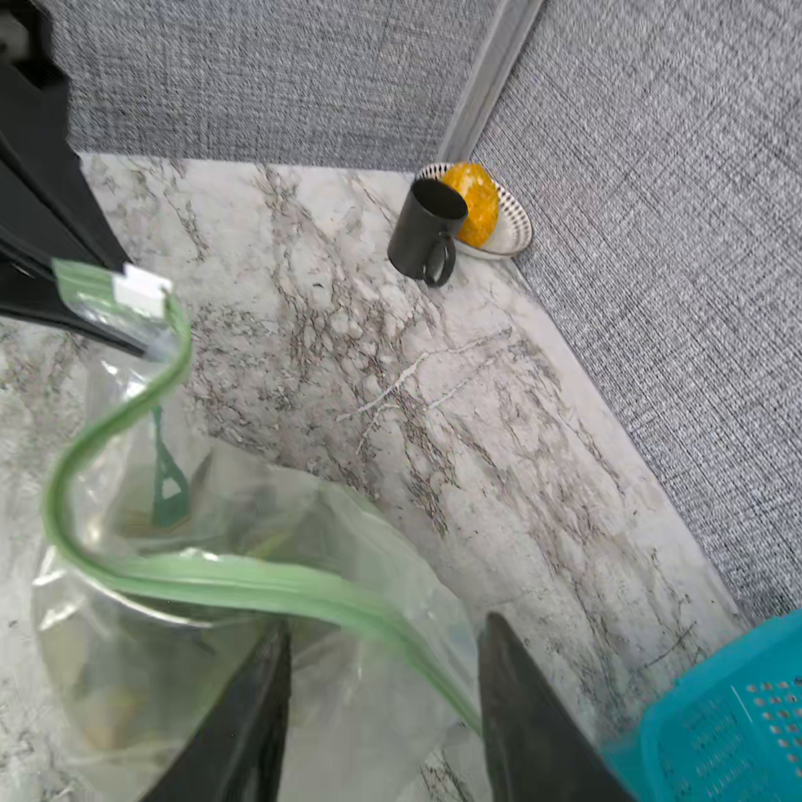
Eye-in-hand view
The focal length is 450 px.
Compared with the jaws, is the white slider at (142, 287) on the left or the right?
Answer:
left
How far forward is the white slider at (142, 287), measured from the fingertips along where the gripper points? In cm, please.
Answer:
roughly 7.1cm
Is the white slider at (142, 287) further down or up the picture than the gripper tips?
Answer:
up
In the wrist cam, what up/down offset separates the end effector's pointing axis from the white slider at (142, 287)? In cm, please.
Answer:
up by 5.3cm
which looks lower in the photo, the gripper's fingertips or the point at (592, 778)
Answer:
the point at (592, 778)
